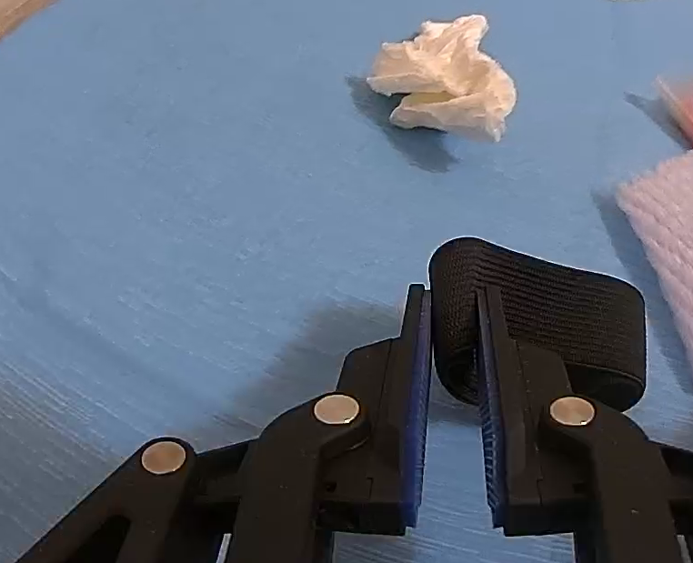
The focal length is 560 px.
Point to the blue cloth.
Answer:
[91,161]

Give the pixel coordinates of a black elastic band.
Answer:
(566,324)

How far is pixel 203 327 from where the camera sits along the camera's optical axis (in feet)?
0.52

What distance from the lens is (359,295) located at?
0.17 metres

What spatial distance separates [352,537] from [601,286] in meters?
0.09

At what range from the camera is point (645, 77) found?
26.8cm

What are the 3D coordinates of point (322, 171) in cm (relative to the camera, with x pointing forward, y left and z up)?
(19.7, 0.9, 3.9)

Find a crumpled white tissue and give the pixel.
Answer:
(446, 87)

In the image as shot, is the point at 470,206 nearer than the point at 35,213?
No

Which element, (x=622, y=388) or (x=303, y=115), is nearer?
(x=622, y=388)

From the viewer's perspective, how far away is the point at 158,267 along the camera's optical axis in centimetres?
16.7

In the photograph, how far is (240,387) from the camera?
152 millimetres

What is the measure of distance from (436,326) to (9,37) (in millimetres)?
220

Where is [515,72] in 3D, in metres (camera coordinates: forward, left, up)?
(0.249, -0.081, 0.100)

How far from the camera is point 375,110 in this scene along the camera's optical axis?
218 millimetres

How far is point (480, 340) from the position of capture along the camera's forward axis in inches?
4.04

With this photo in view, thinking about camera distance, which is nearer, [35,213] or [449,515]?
[449,515]

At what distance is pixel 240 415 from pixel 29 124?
0.435ft

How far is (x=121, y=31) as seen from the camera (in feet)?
0.71

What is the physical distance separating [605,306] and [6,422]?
0.522 feet
